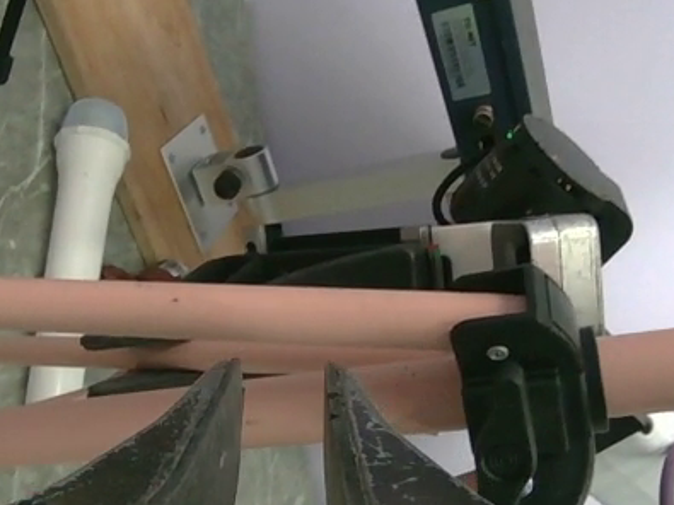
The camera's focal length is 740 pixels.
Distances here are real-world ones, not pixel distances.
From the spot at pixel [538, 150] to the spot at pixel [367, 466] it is 25 cm.
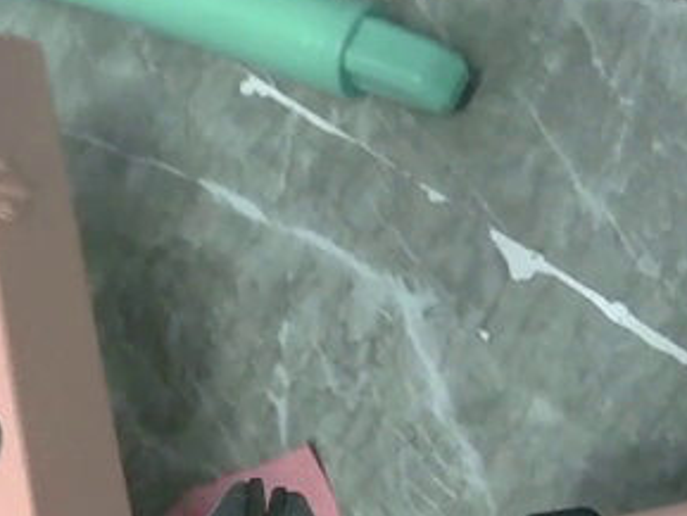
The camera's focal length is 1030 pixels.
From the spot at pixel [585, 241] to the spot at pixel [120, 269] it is 17 cm.
